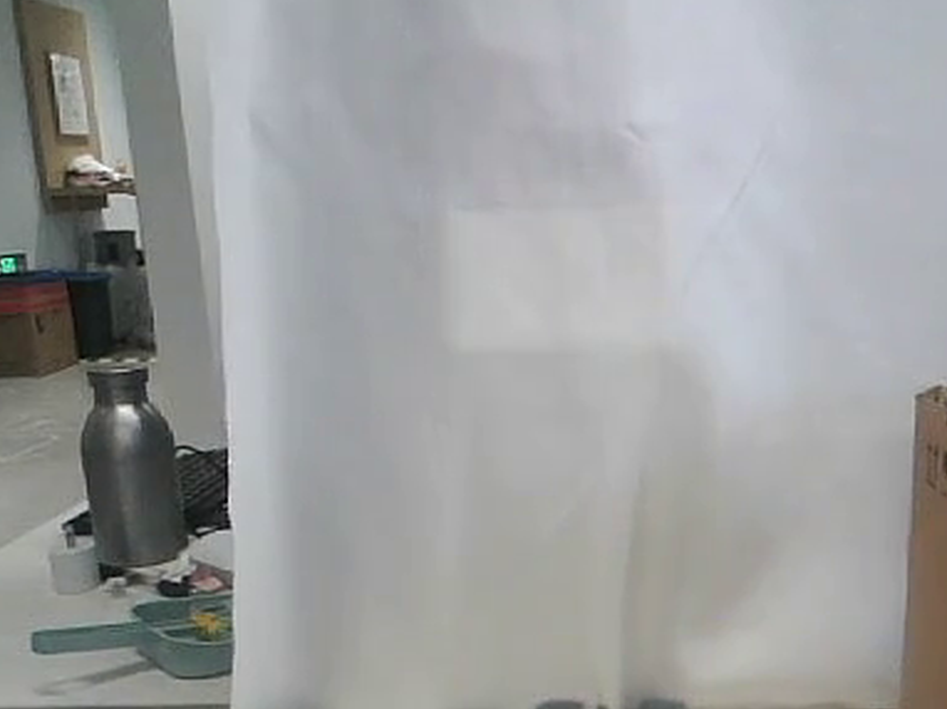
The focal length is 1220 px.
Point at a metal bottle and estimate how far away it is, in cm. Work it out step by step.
Position in the image: (127, 440)
Edges: (117, 365), (143, 567)
Span in pixels = √((143 − 117)² + (567 − 365)²) = 204 px
True span ≈ 18.3 cm
Distance = focal length × true span ÷ span in pixels = 1220 × 18.3 ÷ 204 = 109.4 cm
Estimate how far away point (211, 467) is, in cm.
125.3
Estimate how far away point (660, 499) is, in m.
0.674
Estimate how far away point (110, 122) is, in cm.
559.7
